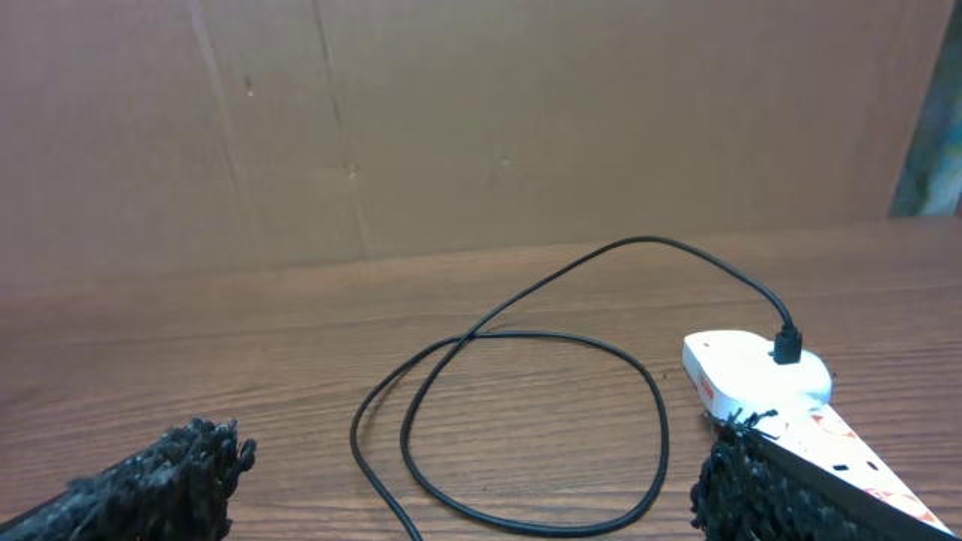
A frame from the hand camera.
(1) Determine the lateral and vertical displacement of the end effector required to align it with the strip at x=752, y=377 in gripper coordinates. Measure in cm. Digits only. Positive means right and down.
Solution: (16.5, 11.0)
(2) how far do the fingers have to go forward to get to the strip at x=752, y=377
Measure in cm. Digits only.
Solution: 16.7
